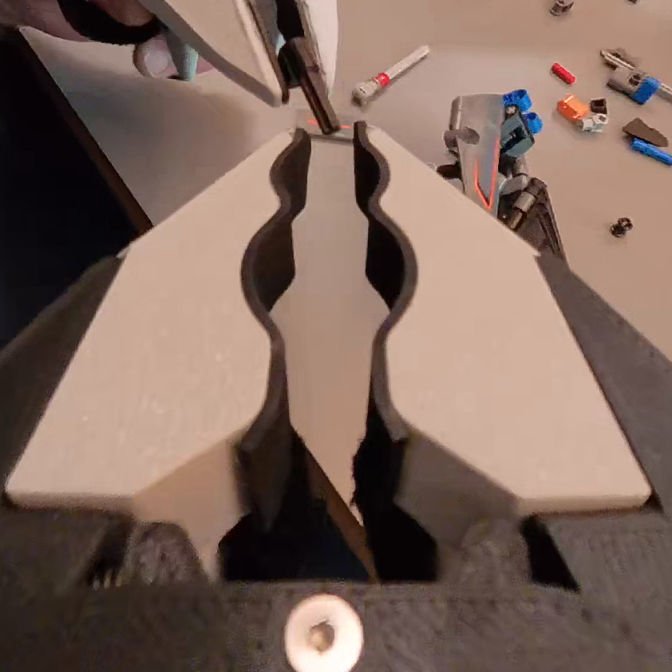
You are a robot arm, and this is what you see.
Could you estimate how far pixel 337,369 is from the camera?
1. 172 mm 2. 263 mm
2. 263 mm
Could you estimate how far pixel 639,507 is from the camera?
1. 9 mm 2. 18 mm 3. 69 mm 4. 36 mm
3. 69 mm
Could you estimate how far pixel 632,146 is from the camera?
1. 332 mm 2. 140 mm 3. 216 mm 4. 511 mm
1. 332 mm
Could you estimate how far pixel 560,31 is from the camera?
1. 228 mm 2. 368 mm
2. 368 mm
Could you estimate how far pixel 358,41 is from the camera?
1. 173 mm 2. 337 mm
2. 337 mm
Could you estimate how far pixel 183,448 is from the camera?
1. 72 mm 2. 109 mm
1. 72 mm
